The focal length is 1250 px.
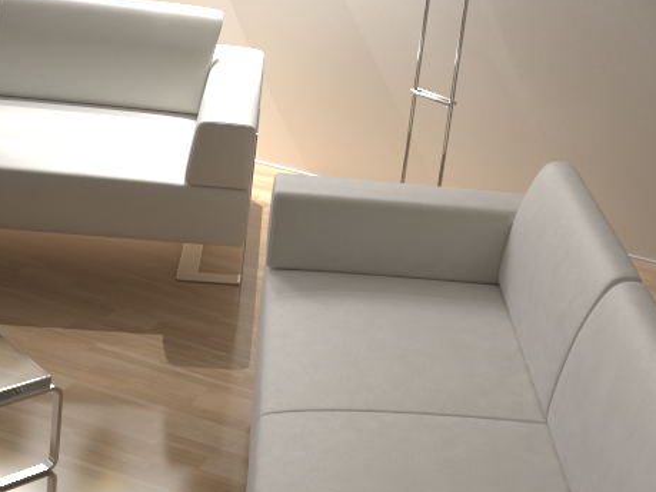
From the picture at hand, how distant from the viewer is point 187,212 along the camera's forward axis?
382cm

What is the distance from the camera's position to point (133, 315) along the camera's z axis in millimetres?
3831

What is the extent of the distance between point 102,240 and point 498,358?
1.78 m

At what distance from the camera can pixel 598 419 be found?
7.82 ft

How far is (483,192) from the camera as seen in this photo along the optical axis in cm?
340

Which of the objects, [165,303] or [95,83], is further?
[95,83]

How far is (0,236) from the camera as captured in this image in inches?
167

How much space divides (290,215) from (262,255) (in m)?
1.05

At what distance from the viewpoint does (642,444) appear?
2.18m

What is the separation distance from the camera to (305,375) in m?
2.80

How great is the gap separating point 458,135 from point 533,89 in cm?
36

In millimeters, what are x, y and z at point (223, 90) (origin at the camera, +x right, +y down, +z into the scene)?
(-330, -490, 3992)

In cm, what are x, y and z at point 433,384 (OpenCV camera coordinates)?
(23, 30, 280)

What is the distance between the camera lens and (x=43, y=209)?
150 inches

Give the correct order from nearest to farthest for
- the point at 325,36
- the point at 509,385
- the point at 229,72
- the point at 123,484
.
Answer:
the point at 509,385 < the point at 123,484 < the point at 229,72 < the point at 325,36

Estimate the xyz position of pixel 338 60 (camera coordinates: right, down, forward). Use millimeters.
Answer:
(34, -710, 4819)

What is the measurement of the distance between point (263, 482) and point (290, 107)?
2695 millimetres

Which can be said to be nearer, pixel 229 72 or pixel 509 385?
pixel 509 385

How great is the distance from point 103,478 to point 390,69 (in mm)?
2164

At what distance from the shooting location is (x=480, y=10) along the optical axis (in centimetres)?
452

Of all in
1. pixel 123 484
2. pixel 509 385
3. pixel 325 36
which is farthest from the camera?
pixel 325 36

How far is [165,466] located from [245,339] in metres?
0.67

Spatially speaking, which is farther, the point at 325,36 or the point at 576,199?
the point at 325,36
